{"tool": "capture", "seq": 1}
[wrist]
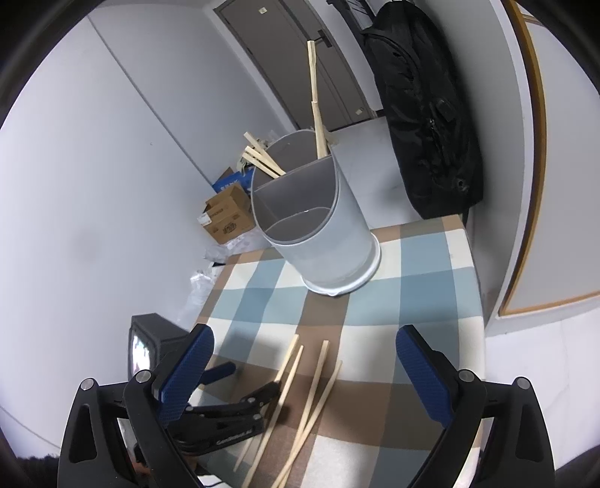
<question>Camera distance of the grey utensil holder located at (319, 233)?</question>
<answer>21.4 cm</answer>
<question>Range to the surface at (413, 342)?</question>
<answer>8.9 cm</answer>
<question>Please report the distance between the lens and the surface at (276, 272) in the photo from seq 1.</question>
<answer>38.0 cm</answer>
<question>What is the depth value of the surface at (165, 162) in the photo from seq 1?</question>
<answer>104.5 cm</answer>
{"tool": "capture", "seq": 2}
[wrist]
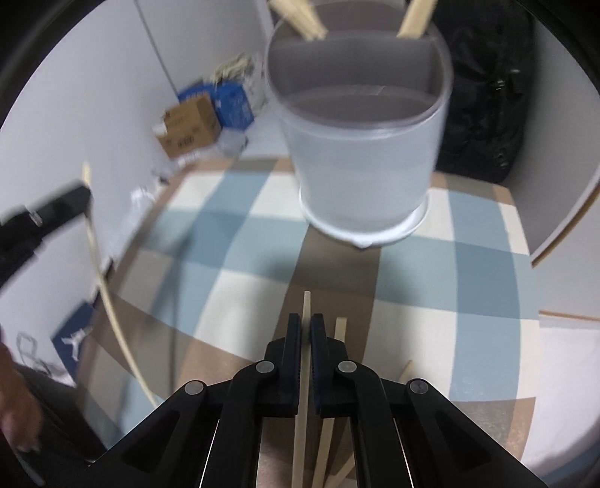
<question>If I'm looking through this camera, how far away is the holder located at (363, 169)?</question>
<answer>12.0 cm</answer>
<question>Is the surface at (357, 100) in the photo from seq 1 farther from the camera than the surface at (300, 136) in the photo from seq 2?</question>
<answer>yes</answer>
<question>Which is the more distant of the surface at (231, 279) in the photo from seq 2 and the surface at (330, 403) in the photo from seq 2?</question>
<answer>the surface at (231, 279) in the photo from seq 2</answer>
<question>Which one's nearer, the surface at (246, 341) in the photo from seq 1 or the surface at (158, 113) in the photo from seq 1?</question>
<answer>the surface at (246, 341) in the photo from seq 1</answer>
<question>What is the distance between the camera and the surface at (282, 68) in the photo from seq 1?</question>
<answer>176.3 cm</answer>
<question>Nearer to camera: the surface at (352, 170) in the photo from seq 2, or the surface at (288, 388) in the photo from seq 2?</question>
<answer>the surface at (288, 388) in the photo from seq 2</answer>
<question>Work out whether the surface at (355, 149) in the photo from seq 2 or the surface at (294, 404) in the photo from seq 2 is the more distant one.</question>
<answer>the surface at (355, 149) in the photo from seq 2</answer>
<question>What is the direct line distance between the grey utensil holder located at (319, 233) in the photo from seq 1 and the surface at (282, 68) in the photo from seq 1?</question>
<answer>251.2 cm</answer>
